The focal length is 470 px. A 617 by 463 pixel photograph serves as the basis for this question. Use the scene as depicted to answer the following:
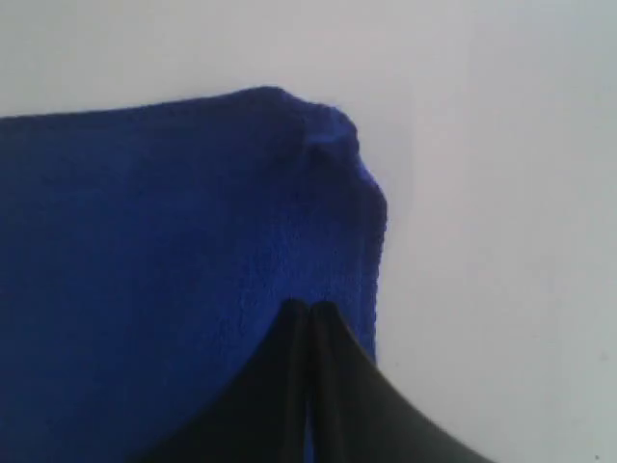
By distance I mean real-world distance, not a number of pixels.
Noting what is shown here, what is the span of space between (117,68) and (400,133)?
0.318 ft

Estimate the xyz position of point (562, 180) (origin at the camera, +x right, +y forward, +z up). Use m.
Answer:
(0.090, 0.169, 0.011)

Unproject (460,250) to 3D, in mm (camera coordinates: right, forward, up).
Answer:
(53, 165, -13)

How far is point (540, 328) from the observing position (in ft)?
0.546

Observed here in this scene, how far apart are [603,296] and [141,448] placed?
0.164 meters

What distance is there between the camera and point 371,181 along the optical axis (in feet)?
0.533

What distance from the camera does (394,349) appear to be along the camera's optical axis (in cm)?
16.2

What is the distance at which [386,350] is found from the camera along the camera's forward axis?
16.2cm

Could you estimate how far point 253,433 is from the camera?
0.211 feet

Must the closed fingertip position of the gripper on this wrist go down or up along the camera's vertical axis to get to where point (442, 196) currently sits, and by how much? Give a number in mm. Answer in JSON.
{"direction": "up", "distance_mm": 37}

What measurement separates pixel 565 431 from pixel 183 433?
6.07 inches

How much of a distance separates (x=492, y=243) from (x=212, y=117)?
10.5 cm

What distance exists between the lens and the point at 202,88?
0.524 feet

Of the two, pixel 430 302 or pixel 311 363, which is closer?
pixel 311 363

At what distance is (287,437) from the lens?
0.207ft

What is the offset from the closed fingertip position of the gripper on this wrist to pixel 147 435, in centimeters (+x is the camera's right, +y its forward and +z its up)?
(-5.0, 3.2, -3.9)

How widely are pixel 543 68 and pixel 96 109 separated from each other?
0.154m

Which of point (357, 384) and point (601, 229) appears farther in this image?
point (601, 229)

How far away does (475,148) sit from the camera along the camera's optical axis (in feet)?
0.548

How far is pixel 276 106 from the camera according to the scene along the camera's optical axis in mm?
160

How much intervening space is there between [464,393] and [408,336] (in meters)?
0.027

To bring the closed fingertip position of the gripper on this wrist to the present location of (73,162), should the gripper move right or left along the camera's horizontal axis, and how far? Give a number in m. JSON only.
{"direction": "left", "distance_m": 0.075}

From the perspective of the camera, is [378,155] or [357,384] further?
[378,155]

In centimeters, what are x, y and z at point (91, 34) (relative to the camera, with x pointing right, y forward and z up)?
(-7.1, 15.7, 5.8)

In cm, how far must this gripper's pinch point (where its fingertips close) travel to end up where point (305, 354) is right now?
2.9
